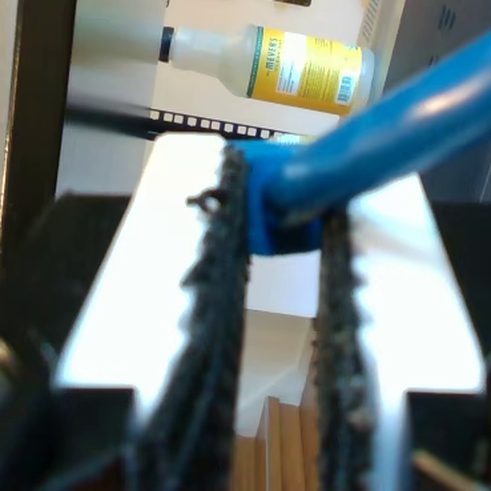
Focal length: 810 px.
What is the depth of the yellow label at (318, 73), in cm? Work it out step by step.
True span: about 9.6 cm
Edge pixels: (253, 62), (357, 81)
Apparent span = sqrt((357 - 253)^2 + (81 - 62)^2) = 106 px
Depth = focal length * true span / apparent span = 810 * 9.6 / 106 = 73.4 cm
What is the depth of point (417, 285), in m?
0.078
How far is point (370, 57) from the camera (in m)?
0.747
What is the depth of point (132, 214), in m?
0.090
